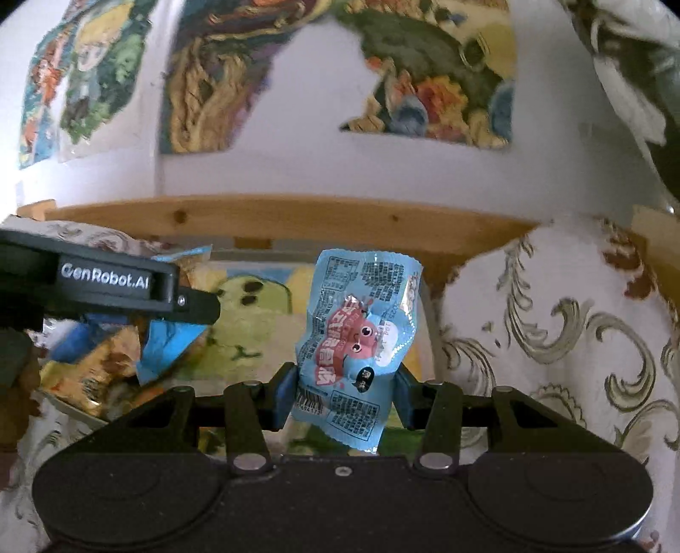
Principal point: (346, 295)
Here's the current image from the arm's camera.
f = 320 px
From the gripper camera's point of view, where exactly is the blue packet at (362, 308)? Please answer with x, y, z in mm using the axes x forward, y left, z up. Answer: (134, -8, -6)
